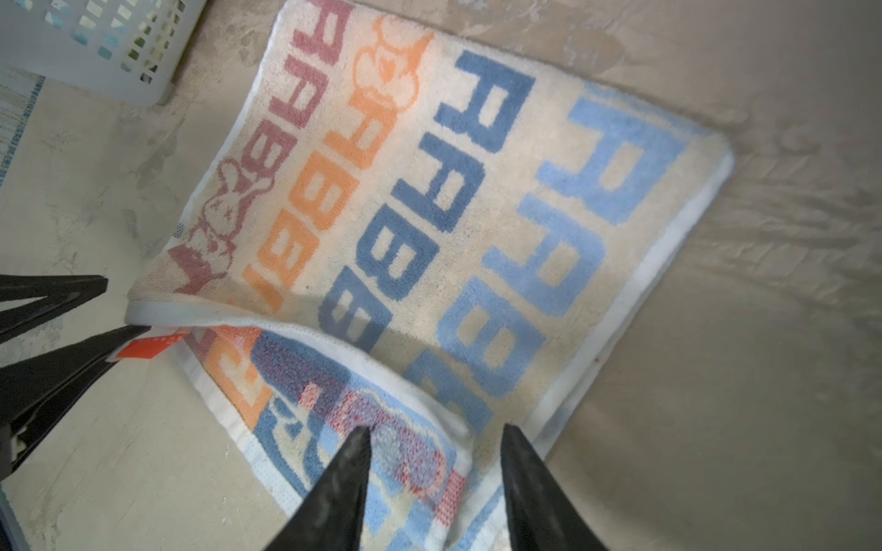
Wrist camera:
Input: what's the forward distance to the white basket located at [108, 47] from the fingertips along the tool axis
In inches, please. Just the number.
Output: 8.4
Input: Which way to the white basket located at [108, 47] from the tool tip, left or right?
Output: left
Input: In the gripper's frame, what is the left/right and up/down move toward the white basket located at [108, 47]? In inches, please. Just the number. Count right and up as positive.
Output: (-9.3, 4.8)
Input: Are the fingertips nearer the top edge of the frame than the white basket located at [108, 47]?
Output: no
